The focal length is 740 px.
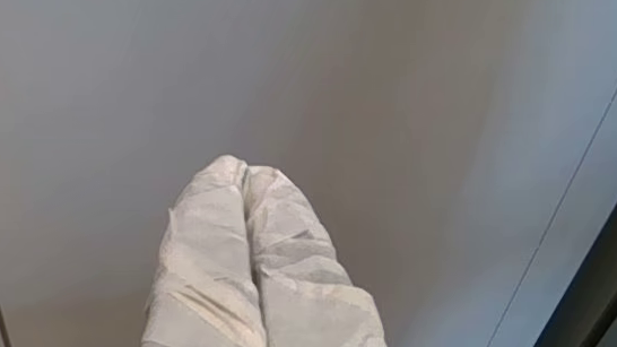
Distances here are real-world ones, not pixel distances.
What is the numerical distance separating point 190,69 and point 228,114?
4.5 centimetres

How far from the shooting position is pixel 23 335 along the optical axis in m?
0.507

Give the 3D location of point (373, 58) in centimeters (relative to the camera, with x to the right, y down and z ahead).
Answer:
(3.7, -7.0, 47.0)

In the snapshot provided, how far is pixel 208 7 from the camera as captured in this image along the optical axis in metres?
0.396

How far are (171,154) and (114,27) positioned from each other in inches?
3.81

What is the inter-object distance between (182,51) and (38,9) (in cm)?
8.3

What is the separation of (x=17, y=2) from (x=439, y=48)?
0.860ft

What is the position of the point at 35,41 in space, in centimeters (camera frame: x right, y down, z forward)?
(-14.1, -6.9, 36.6)

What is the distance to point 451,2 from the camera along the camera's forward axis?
18.51 inches

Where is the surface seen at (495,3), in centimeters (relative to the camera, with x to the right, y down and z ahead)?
(11.1, -10.3, 48.7)

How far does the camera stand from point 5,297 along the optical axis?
47.6 cm

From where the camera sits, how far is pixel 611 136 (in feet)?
2.106

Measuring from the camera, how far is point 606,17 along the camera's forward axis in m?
0.541

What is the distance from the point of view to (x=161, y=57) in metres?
0.403

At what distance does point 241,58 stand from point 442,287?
35.0 cm

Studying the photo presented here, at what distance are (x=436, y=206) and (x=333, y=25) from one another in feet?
0.701

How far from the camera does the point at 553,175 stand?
25.38 inches

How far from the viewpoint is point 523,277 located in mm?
744
